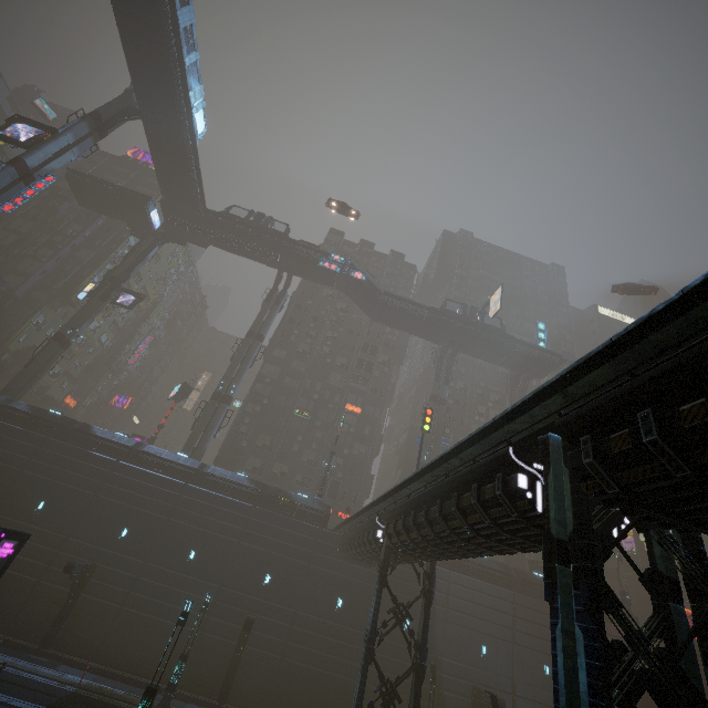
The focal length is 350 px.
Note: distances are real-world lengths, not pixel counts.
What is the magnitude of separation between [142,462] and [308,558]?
53.8 ft

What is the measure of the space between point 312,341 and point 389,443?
2779 cm

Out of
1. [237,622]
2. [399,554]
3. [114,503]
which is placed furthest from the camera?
[114,503]

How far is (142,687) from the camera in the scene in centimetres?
2197

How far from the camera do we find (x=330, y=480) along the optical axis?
139 feet

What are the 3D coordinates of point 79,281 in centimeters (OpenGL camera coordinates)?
(-3931, 1036, -5062)

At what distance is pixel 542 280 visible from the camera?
244 feet

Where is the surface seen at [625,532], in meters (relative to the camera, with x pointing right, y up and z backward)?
(5.54, -3.65, -7.23)

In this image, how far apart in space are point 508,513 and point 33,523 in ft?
112

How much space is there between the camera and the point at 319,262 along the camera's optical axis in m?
43.8

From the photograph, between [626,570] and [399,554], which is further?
[626,570]

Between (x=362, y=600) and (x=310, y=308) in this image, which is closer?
(x=362, y=600)

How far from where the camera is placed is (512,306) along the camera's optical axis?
2675 inches

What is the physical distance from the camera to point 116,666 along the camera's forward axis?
23.6 m

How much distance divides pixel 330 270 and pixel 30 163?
96.4 ft

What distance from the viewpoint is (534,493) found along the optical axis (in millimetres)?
9000

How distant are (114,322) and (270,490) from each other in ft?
168

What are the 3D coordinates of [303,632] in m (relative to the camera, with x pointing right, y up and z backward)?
(-3.77, -20.84, -26.52)

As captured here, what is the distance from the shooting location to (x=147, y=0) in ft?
92.8

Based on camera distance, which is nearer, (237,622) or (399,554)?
(399,554)

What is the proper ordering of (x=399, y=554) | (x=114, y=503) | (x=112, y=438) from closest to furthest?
(x=399, y=554)
(x=114, y=503)
(x=112, y=438)

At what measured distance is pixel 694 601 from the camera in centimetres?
706

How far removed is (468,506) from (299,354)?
42863 mm
